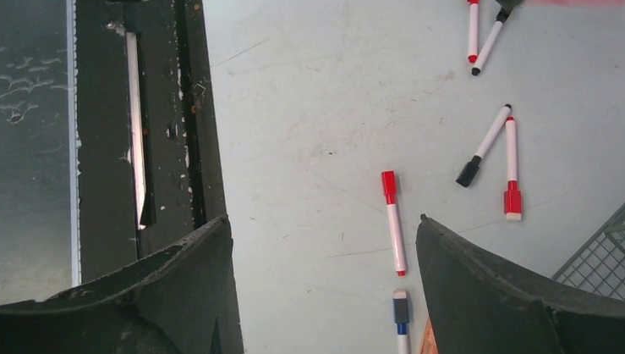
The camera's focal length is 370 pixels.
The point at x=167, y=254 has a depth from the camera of 4.1 inches.
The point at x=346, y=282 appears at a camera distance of 14.1 inches.
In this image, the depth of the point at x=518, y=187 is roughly 14.5 inches.
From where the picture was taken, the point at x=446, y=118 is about 15.5 inches away.
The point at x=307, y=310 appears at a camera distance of 13.9 inches.
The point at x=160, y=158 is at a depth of 15.7 inches.
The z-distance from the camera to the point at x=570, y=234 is 14.0 inches.
